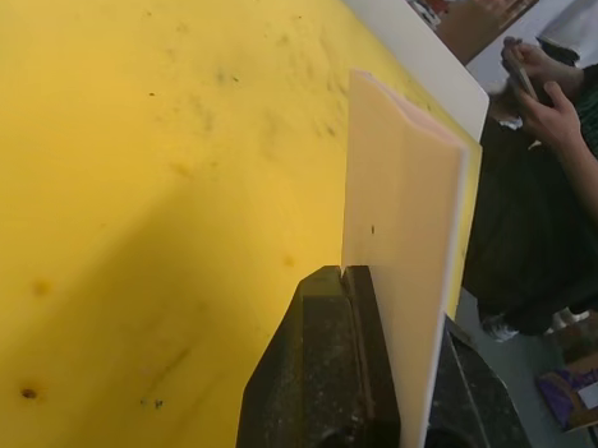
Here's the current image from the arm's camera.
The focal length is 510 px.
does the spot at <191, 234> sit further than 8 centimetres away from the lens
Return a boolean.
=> true
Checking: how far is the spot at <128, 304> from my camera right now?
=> 12.8 centimetres
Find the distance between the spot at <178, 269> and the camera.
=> 14.5 centimetres
